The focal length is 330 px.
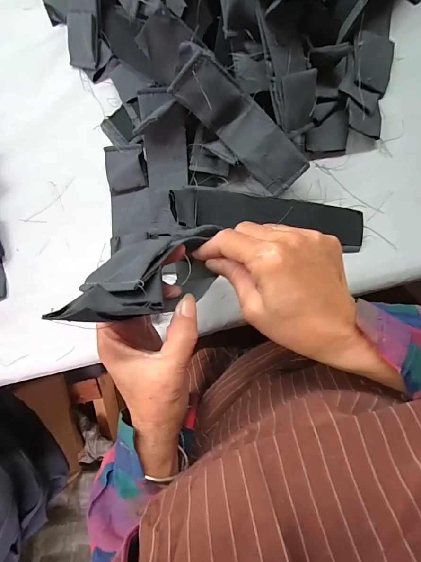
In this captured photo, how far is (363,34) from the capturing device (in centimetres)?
33.4

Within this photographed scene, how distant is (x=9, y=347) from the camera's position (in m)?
0.412

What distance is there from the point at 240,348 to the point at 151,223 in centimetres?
19.8

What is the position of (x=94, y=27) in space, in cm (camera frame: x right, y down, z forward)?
(-13.0, -28.3, 37.1)

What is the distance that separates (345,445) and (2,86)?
0.539m

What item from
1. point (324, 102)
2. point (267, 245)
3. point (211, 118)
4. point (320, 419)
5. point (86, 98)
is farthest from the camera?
point (86, 98)

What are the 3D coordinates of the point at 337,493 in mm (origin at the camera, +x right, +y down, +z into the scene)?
(66, 110, 172)

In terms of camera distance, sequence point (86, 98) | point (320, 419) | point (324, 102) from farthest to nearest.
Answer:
point (86, 98) → point (324, 102) → point (320, 419)

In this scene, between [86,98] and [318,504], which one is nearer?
[318,504]

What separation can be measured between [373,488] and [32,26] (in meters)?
0.583

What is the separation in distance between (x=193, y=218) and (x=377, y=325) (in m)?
0.203

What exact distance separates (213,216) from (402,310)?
199 mm

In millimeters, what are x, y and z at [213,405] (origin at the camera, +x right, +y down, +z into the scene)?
(3, 137, 366)

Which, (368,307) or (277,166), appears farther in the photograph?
(277,166)

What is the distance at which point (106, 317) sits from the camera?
18.6cm

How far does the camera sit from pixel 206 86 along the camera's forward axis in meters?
0.293

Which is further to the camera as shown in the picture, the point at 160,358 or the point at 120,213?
the point at 120,213

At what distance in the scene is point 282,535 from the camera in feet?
0.509

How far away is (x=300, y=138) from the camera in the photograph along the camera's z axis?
368 mm

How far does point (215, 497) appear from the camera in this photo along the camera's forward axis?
18.0cm

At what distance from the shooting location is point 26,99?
418mm

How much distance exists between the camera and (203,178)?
0.365 m

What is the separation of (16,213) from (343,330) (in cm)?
40.5
